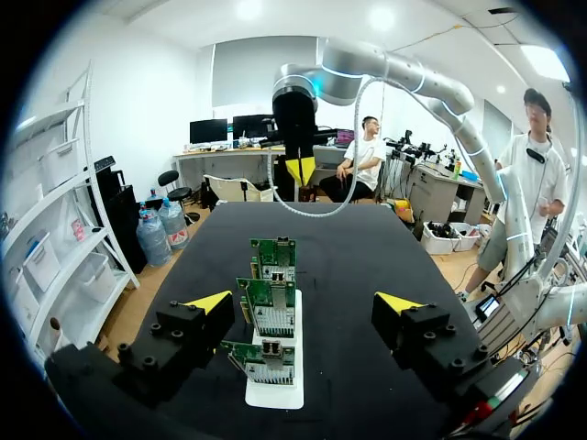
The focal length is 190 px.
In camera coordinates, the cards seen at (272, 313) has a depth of 0.218m.
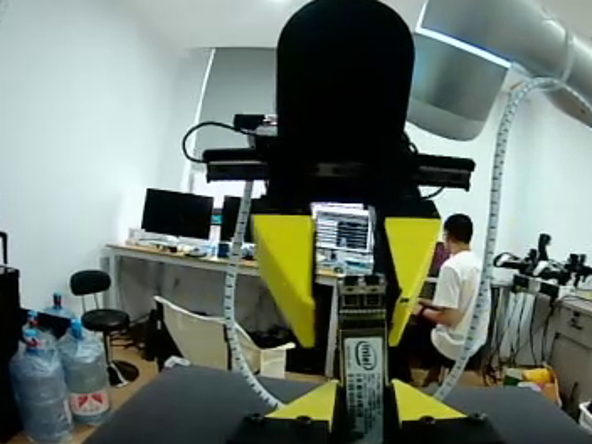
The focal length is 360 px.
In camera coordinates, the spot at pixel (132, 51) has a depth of 2.385m.
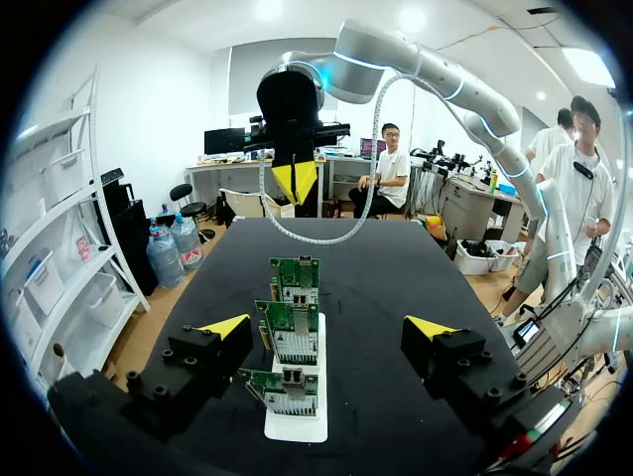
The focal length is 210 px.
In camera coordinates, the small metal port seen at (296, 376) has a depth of 0.124m.
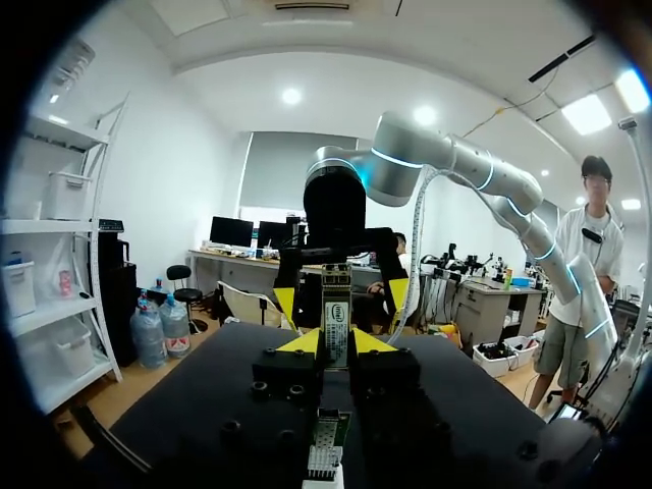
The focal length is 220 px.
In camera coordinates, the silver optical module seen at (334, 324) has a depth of 0.106m.
